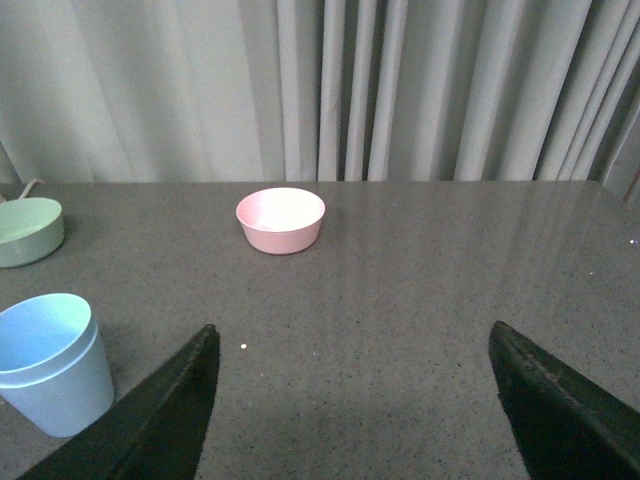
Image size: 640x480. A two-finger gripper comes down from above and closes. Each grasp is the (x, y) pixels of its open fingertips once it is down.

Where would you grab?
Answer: [[296, 224], [338, 224]]

